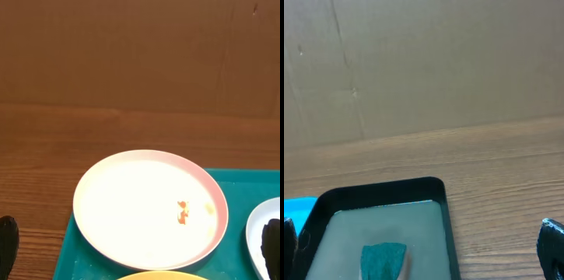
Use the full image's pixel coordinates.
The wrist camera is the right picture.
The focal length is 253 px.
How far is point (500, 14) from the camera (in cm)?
53.2
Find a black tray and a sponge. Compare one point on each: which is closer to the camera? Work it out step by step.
Black tray: pixel (379, 191), depth ≈ 38.3 cm
Sponge: pixel (383, 259), depth ≈ 26.7 cm
Compare the depths: 26.7 < 38.3
Answer: sponge
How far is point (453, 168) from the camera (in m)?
0.468
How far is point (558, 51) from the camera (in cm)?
55.9
